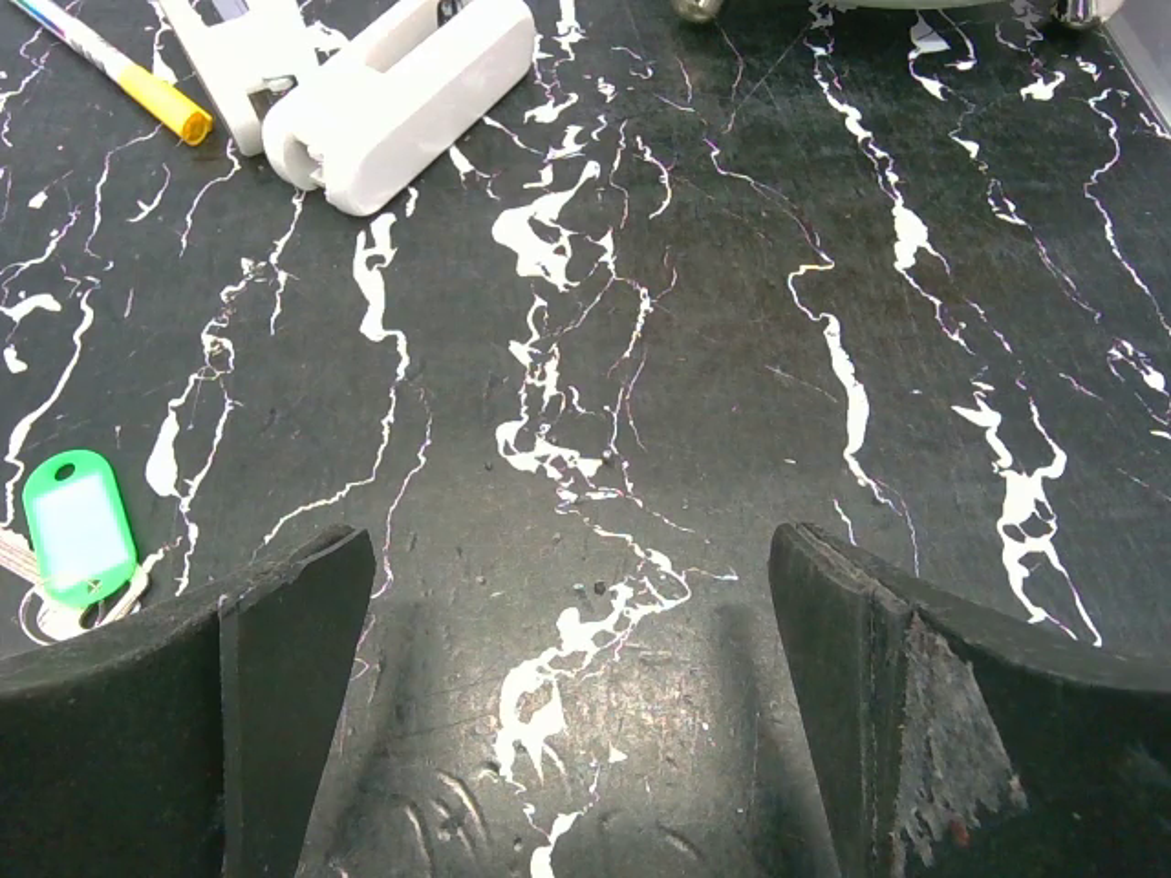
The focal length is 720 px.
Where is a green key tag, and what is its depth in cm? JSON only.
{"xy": [75, 513], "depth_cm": 19.0}
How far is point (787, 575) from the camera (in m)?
0.14
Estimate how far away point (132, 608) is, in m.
0.18
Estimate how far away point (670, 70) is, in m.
0.28
